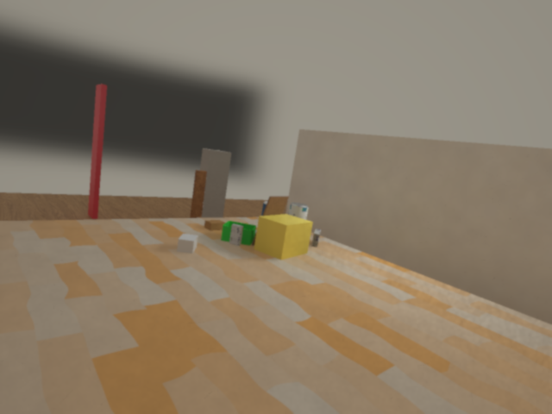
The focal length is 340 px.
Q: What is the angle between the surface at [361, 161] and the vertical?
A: 0°
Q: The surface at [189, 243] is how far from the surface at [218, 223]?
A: 276 millimeters
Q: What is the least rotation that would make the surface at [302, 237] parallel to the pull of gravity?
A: 0°
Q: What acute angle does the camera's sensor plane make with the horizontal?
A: 81°
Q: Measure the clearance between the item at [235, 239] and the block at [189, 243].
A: 114 millimeters
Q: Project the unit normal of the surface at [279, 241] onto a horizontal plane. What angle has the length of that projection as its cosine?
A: 0°
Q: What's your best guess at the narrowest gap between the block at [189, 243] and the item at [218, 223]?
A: 196 millimeters
